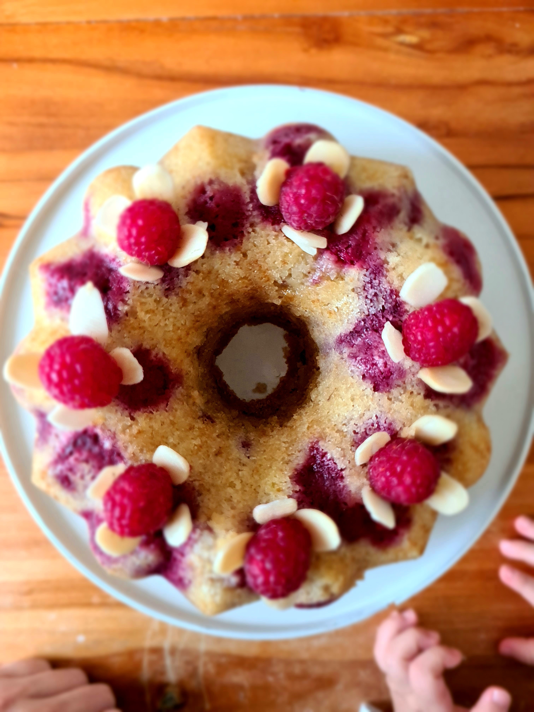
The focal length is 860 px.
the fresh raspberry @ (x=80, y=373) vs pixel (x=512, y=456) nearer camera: The fresh raspberry @ (x=80, y=373).
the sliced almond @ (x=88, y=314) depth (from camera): 0.249 meters.
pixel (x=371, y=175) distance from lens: 0.260 meters.
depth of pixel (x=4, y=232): 0.335 meters.
